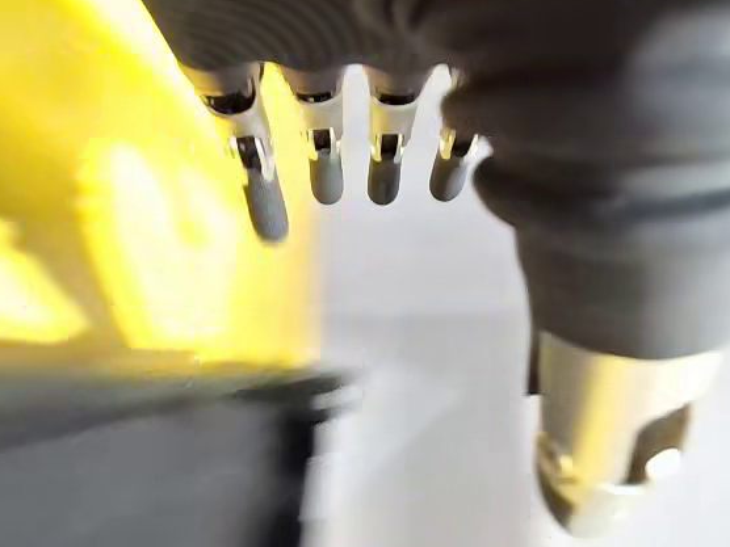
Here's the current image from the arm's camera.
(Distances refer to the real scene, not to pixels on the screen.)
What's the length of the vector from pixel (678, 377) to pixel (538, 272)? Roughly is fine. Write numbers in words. Three centimetres
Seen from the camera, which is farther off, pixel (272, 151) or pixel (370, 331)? Pixel (370, 331)
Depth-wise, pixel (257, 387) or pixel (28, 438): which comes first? Pixel (28, 438)
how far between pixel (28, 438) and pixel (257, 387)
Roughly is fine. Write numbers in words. Six centimetres
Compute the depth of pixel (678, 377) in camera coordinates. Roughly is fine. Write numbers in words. Seven centimetres
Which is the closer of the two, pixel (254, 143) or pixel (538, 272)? Pixel (538, 272)
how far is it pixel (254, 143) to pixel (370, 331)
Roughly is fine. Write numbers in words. Fifty centimetres
